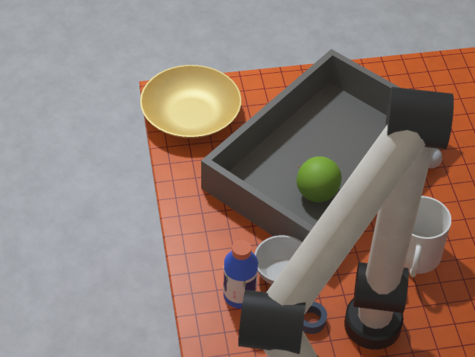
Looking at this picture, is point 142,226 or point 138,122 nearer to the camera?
point 142,226

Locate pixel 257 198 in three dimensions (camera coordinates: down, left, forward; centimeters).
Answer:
(3.3, -3.3, 180.7)

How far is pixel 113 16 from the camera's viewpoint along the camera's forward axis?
131.54 inches

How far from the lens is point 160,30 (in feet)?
10.836

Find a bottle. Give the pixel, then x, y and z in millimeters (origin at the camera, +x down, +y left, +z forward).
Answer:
(239, 273), at (149, -3, 1678)

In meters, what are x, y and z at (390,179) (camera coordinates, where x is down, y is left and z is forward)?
(0.001, -0.188, 1.311)

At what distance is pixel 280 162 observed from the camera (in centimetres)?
195.4

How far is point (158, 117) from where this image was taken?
2010mm

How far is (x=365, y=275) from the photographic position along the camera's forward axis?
5.310 feet

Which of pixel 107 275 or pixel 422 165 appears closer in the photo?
pixel 422 165

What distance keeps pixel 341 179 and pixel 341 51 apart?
1.390 metres

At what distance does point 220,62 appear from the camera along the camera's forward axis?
10.547ft

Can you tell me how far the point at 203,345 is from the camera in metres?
1.700

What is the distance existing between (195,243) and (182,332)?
17.9cm

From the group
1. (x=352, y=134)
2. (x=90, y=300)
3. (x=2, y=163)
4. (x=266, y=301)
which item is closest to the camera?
(x=266, y=301)

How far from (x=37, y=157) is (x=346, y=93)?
46.07 inches

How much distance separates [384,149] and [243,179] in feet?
2.089

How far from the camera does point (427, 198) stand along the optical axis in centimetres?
178.5
